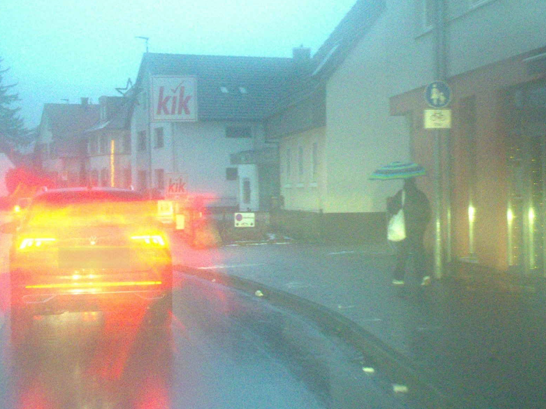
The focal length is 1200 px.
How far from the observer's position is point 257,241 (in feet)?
111

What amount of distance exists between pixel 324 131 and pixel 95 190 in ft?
78.4

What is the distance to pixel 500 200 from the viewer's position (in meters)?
19.6

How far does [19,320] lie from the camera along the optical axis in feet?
40.8

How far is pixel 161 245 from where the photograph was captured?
12717 mm

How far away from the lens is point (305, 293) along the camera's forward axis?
16142 millimetres

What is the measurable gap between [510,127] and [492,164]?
875 mm

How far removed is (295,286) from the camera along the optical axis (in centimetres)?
1758

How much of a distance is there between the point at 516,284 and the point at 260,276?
4.16m

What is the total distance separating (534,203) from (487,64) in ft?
9.45

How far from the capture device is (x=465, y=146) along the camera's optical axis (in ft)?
70.2

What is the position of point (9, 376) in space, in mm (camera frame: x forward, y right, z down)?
(12295, -2706, 1756)

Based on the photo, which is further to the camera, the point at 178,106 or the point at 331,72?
the point at 178,106

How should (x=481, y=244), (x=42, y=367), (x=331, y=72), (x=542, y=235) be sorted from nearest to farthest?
(x=42, y=367)
(x=542, y=235)
(x=481, y=244)
(x=331, y=72)

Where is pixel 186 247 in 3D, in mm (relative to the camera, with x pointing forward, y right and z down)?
(12692, -917, 458)

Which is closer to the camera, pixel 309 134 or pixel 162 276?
pixel 162 276

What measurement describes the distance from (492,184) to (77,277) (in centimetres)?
949

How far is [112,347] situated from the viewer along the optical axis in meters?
12.5

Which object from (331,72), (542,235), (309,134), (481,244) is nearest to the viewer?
(542,235)

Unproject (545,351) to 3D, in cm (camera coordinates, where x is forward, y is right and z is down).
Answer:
(981, 223, 120)

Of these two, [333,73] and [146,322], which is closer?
[146,322]

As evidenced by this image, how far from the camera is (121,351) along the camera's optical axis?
12513 millimetres

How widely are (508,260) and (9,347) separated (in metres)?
9.65
